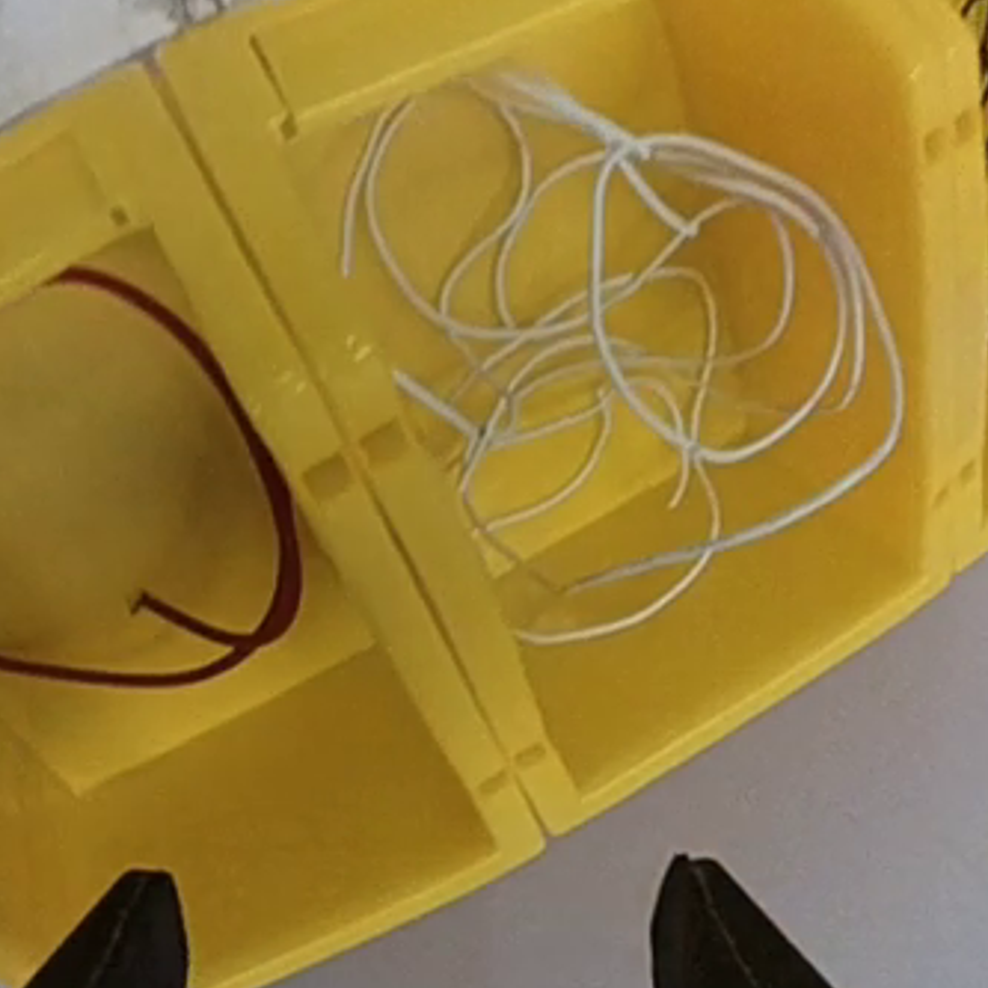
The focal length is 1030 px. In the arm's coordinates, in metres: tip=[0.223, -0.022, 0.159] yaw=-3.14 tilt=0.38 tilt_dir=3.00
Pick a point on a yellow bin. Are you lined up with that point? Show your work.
Yellow bin: at (324, 793)
Going straight down, the gripper lands at: (161, 337)
Error right in the image ≈ 0.017 m
Error up in the image ≈ -0.109 m
Image right, in the arm's axes = (cos(yaw), sin(yaw)) = (cos(-3.14), sin(-3.14)) = (-1.000, -0.002)
Image up, in the arm's axes = (-sin(yaw), cos(yaw)) = (0.002, -1.000)
Move = error right × image right + error up × image up = 0.017 × (-1.000, -0.002) + (-0.109) × (0.002, -1.000) = (-0.017, 0.109) m
Goal = tip + move = (0.223, -0.022) + (-0.017, 0.109) = (0.206, 0.087) m
Distance to move = √((-0.017)² + 0.109²) = 0.110 m
Lined up (within 0.02 m)? 0.110 ≥ 0.02, so no
